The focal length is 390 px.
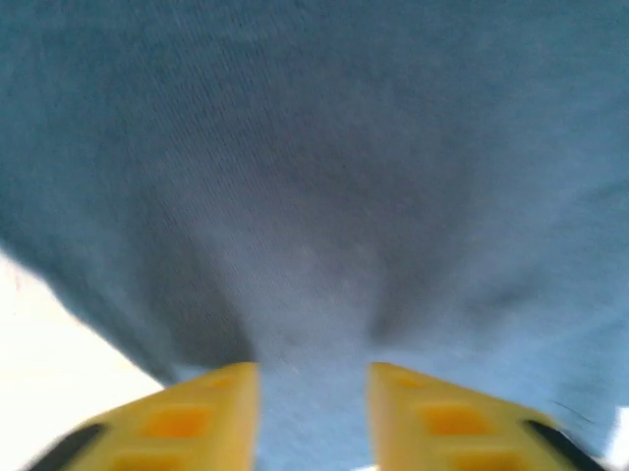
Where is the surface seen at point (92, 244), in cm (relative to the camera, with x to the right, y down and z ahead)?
(-4.0, 0.1, 7.1)

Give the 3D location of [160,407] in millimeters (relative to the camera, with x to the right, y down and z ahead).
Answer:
(-27, 31, 69)

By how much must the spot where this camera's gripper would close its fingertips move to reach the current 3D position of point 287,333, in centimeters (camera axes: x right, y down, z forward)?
(-0.6, -1.1, 0.2)

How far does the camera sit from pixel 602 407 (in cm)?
15.4

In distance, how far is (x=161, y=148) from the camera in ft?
0.20

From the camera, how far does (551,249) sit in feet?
0.29

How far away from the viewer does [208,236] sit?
7.4cm

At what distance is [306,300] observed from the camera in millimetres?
89

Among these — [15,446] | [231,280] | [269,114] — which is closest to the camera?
[269,114]

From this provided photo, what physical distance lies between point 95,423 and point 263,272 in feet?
0.13

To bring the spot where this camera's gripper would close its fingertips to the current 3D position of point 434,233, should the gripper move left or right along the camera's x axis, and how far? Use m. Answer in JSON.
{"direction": "right", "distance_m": 0.025}

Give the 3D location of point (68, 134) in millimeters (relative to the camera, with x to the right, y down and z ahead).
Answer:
(-37, -16, 59)

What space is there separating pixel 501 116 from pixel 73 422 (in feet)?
0.43

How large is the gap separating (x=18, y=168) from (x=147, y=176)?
0.065ft

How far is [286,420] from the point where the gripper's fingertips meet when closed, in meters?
0.04

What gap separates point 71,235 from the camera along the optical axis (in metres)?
0.07

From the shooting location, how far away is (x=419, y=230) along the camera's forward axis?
79 millimetres

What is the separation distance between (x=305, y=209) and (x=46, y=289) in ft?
0.18

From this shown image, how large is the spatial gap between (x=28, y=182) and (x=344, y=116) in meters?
0.05

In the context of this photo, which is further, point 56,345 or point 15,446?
point 15,446

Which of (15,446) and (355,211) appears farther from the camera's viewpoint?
(15,446)

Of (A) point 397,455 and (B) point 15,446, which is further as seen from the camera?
(B) point 15,446

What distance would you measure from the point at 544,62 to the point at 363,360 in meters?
0.08

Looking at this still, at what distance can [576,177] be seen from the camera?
7.6cm

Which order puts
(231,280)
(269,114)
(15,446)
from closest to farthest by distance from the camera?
(269,114)
(231,280)
(15,446)

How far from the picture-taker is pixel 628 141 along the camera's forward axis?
2.85 inches

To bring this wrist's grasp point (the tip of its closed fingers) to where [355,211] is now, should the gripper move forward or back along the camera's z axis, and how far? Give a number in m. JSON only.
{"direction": "back", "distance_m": 0.018}
